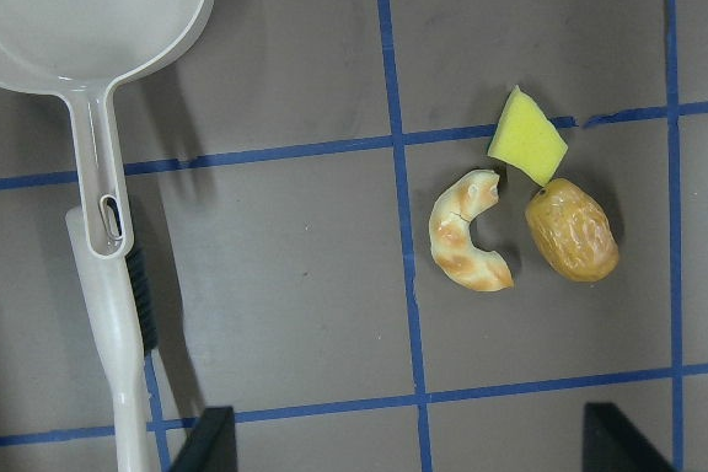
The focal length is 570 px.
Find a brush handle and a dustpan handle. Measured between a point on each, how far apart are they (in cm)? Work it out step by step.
Brush handle: pixel (105, 278), depth ≈ 44.8 cm
Dustpan handle: pixel (96, 140), depth ≈ 41.7 cm
Difference across the image ≈ 10.5 cm
Depth difference = 44.8 − 41.7 = 3.1 cm
Distance = √(difference across the image² + depth difference²) = √(10.5² + 3.1²) = 10.9 cm
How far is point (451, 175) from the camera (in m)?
0.496
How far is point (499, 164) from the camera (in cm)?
49.5
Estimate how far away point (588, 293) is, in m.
0.514
